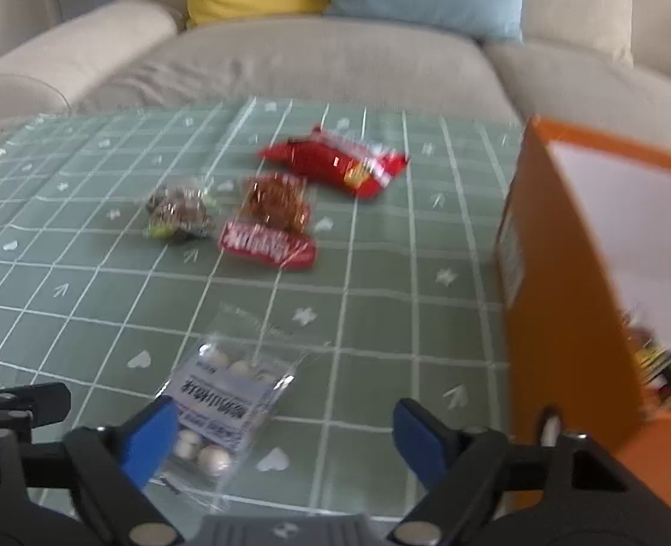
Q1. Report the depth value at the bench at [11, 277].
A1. 30.8 centimetres.

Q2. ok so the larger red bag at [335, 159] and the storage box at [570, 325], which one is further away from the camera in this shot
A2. The larger red bag.

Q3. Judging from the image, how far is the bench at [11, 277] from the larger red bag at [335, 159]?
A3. 30.1 centimetres.

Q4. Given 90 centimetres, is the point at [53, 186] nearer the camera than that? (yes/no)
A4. Yes.

